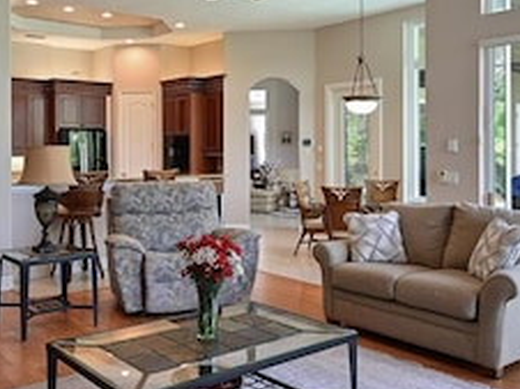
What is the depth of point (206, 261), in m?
2.988
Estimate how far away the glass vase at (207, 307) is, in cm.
298.6
